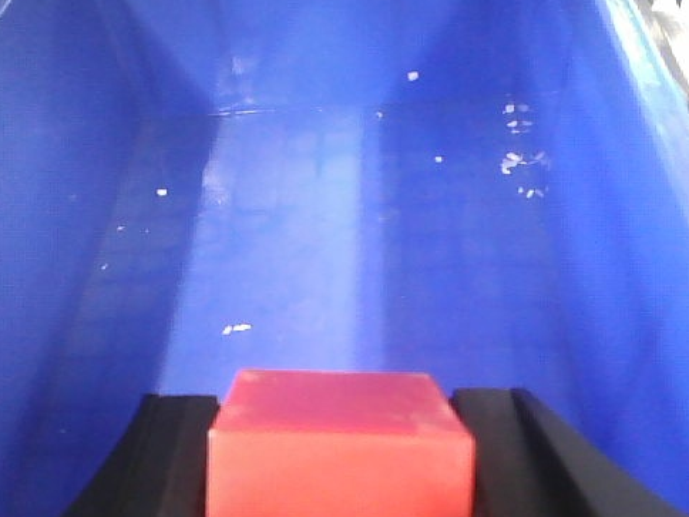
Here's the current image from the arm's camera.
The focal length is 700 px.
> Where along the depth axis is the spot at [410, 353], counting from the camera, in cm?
41.7cm or so.
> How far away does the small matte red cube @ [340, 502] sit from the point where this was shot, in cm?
Estimated at 9.0cm.
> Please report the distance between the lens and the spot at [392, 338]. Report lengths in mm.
Somewhere near 424mm.
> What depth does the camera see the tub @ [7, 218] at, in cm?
I'd estimate 38.7cm.
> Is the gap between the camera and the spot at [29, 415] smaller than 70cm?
Yes
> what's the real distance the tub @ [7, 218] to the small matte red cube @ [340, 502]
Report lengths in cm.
Somewhere around 35.3cm.
